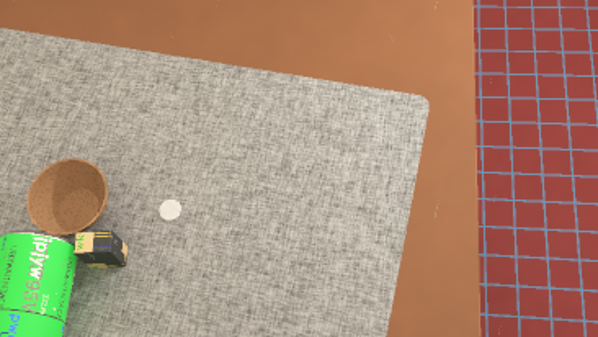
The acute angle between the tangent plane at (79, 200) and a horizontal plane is 0°.
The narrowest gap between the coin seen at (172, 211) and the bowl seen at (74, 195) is 5.3 cm.
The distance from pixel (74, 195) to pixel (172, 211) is 10.6 cm.
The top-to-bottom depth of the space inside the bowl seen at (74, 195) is 3.3 cm.
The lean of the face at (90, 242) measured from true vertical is 89°.
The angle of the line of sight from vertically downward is 25°.
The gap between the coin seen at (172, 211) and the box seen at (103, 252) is 4.5 cm.
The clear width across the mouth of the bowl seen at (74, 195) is 7.8 cm.
